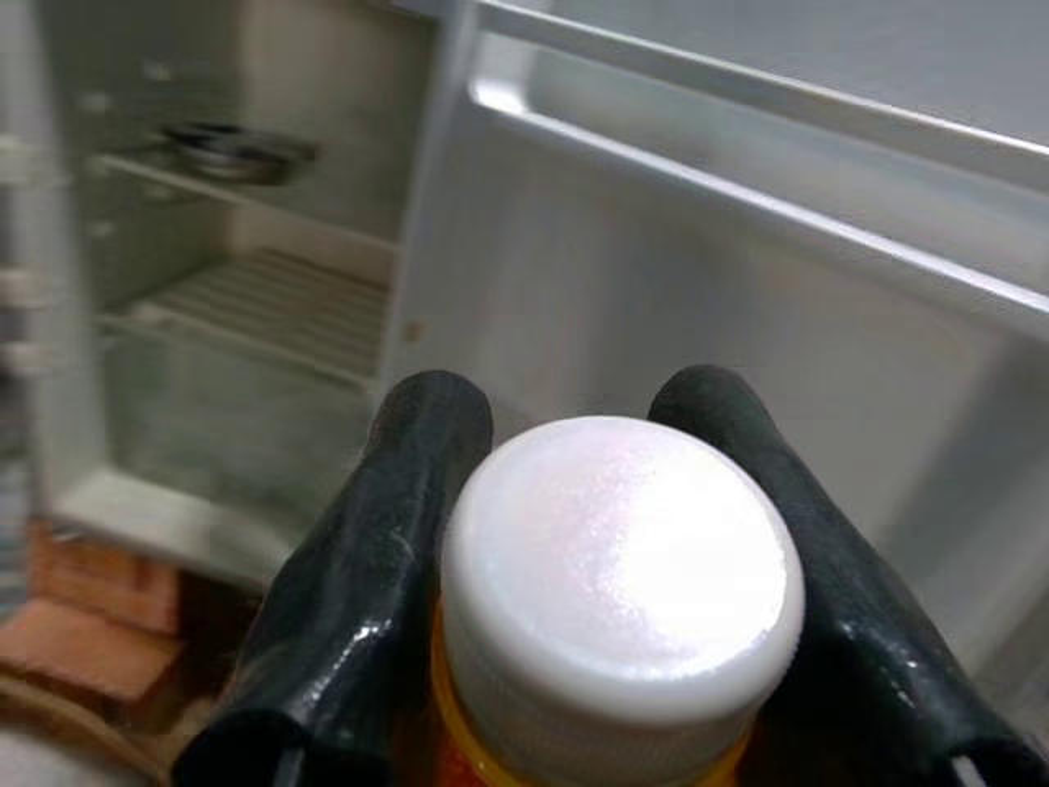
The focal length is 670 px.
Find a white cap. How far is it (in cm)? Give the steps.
Location: (620, 573)
Edges: (445, 601), (802, 601)
Size in the image = 802 − 445 = 357 px
Real size ≈ 3.1 cm
Distance = focal length × real size ÷ size in the image = 670 × 3.1 ÷ 357 = 5.8 cm
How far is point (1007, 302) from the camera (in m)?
0.247
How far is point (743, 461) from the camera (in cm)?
7.5
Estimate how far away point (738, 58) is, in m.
0.335
